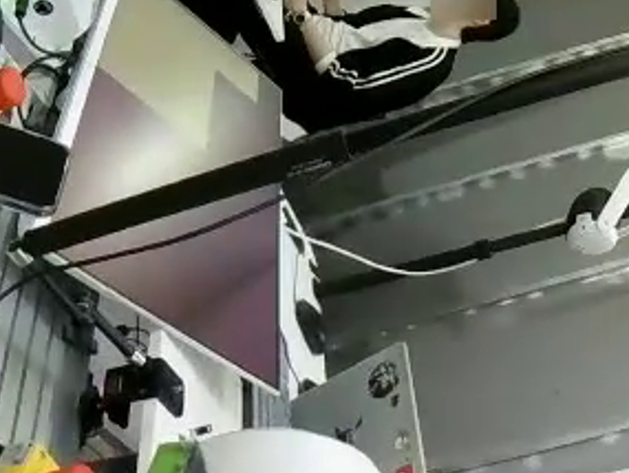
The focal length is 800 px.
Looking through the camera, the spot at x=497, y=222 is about 3.18 m away.
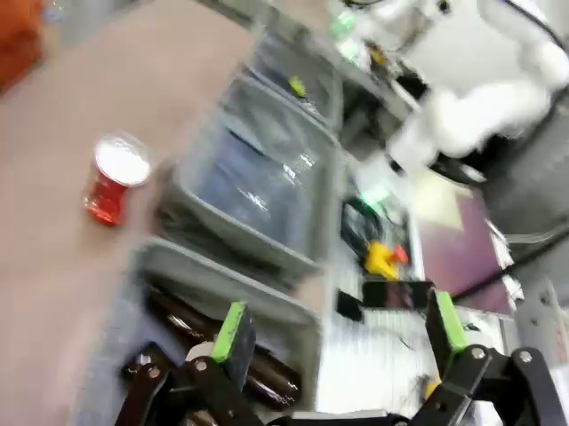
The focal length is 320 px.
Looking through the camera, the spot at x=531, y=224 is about 2.42 m away.
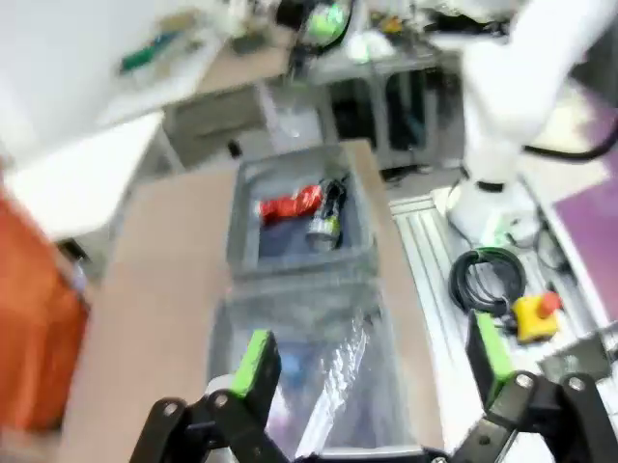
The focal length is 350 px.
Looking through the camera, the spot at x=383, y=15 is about 1.70 m away.
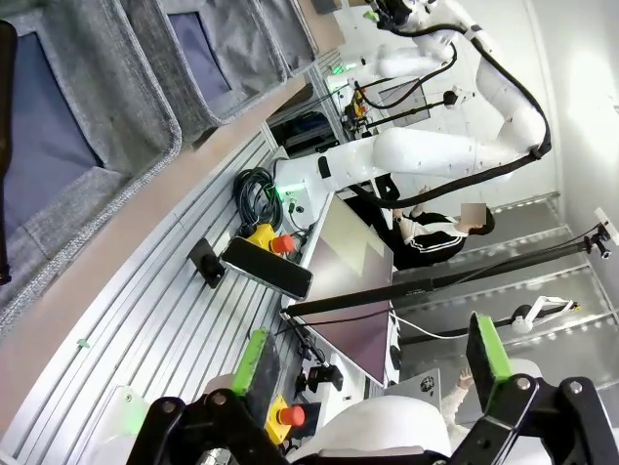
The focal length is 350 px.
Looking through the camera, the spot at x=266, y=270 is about 0.60 m away.
